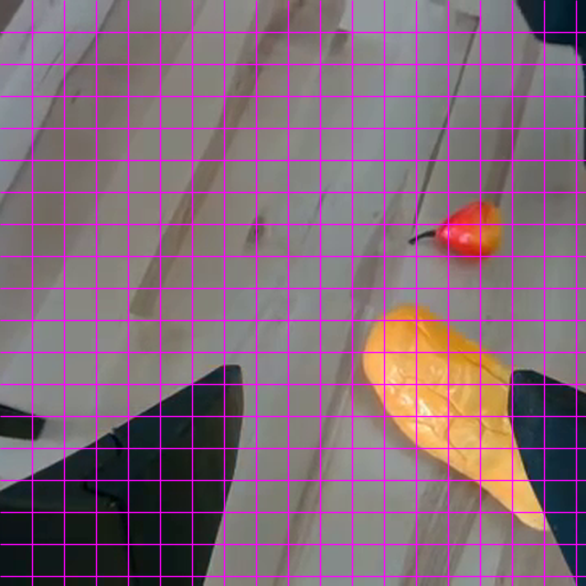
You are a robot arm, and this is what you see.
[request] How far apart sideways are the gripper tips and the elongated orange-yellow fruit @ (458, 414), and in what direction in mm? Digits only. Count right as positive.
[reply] 44
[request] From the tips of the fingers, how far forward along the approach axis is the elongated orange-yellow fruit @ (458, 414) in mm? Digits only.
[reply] 97
